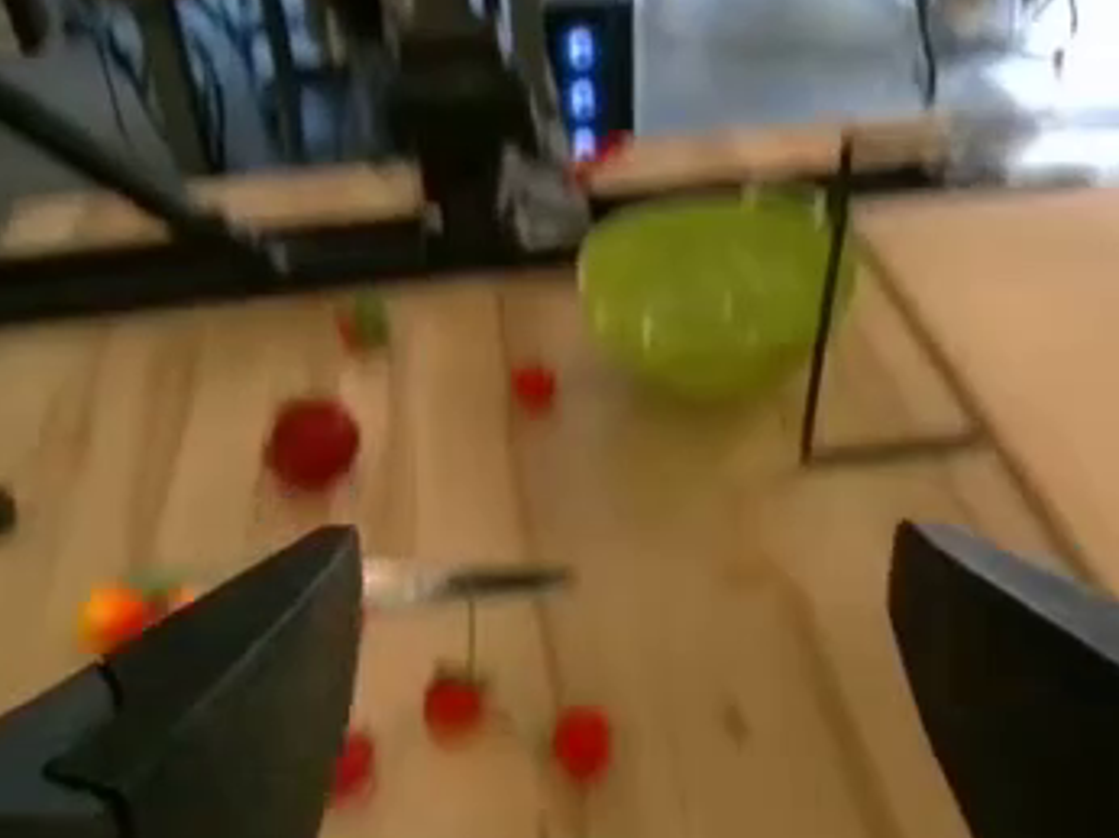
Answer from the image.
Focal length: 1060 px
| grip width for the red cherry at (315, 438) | 46mm |
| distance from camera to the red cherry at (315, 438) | 536mm |
